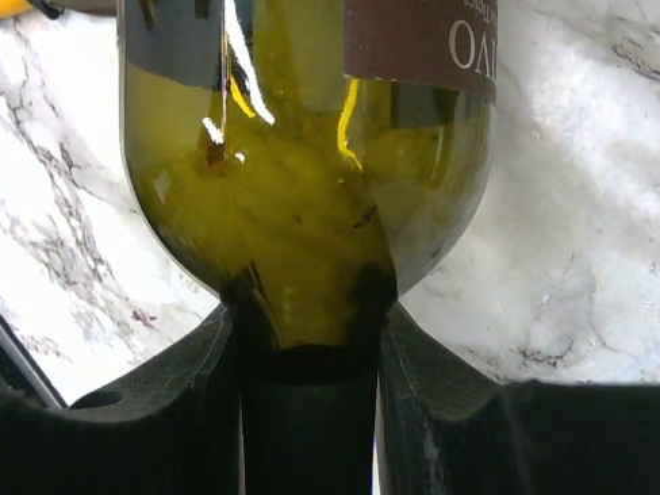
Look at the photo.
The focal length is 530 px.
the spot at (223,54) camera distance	0.09 meters
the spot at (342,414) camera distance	0.11 meters
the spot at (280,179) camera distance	0.09 meters
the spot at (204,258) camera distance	0.10 meters
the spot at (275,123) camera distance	0.09 meters
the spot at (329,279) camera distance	0.10 meters
